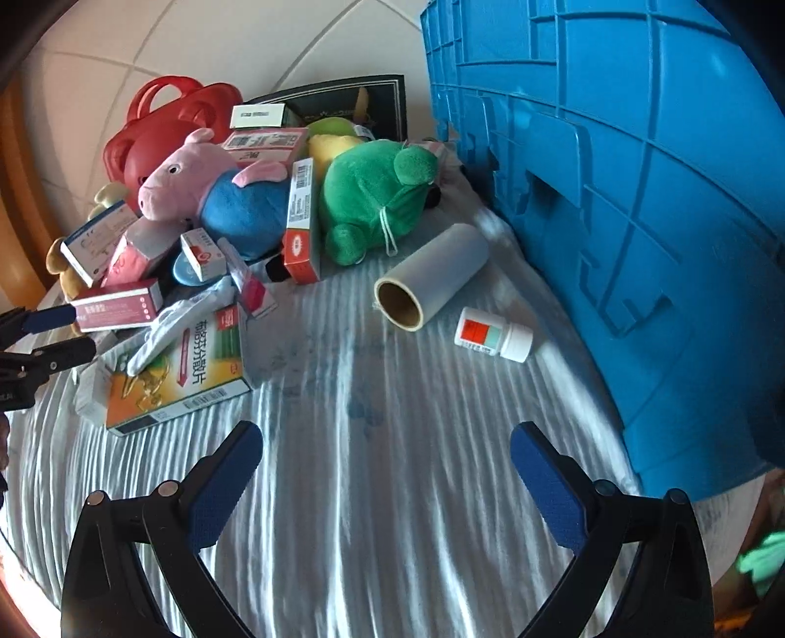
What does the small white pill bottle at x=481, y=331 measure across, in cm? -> 2.5 cm
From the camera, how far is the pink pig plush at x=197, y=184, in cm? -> 22.8 cm
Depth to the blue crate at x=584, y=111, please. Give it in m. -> 0.085 m
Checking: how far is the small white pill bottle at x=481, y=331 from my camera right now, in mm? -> 191 mm
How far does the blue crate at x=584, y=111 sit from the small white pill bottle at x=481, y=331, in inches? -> 5.7 in
